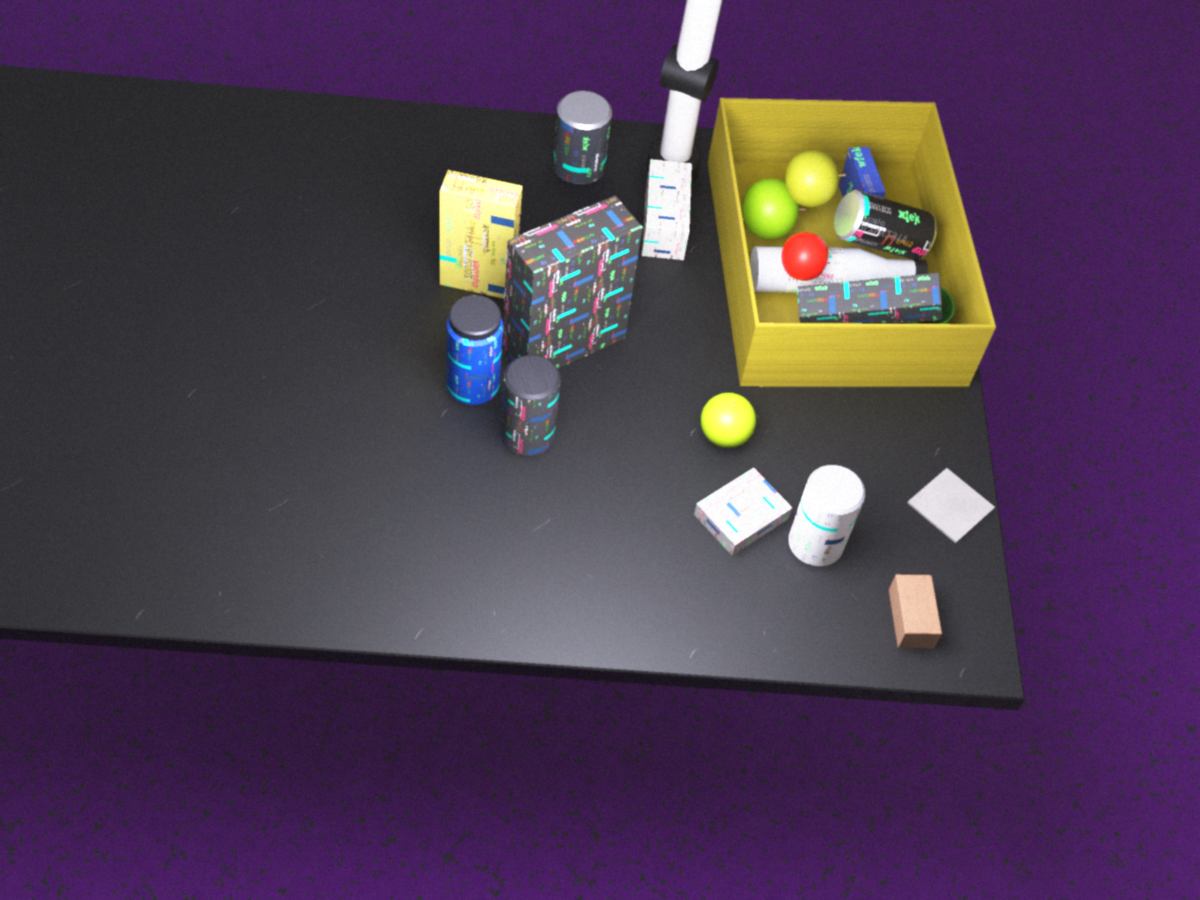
How far is the can near (x=581, y=137) from me, looking through this camera? [cm]
Depth: 209 centimeters.
Could you estimate how far the box near (x=915, y=611) is from the camera? [cm]
177 centimeters.
Which is the more faraway one, pixel (x=851, y=359) or pixel (x=1094, y=370)?
Pixel (x=1094, y=370).
What's the camera depth reading for pixel (x=597, y=317)? [cm]
The camera is 193 centimeters from pixel (x=597, y=317).
How far does pixel (x=690, y=163) lie from the point of view of this shot? [cm]
Pixel (x=690, y=163) sits about 215 centimeters away.
Tell me the distance from the viewpoint to pixel (x=768, y=370). [cm]
It's 196 centimeters away.
How much distance lies between pixel (x=1094, y=370) and the box near (x=915, y=611), point to point? [cm]
Somewhere around 133 centimeters.
How far from pixel (x=947, y=299) is the can near (x=581, y=137)? [cm]
It comes to 53 centimeters.
